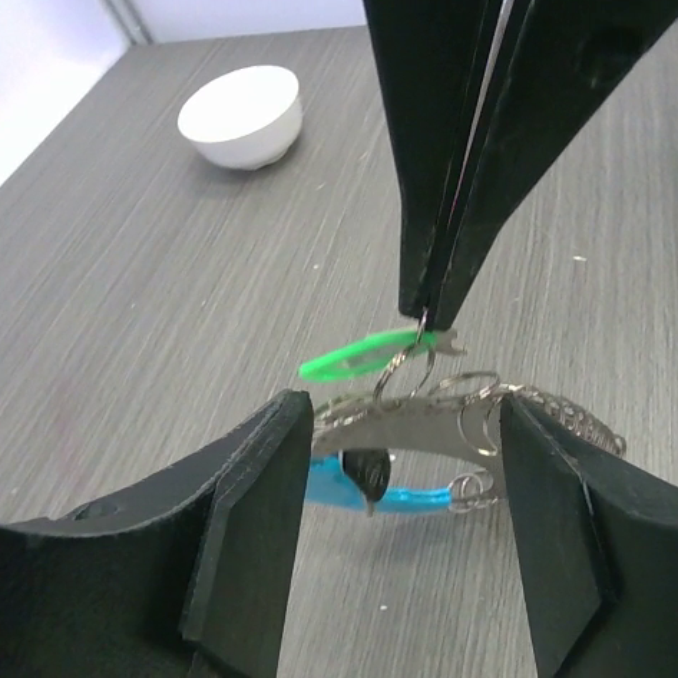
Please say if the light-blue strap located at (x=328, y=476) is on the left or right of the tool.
Confirmed: left.

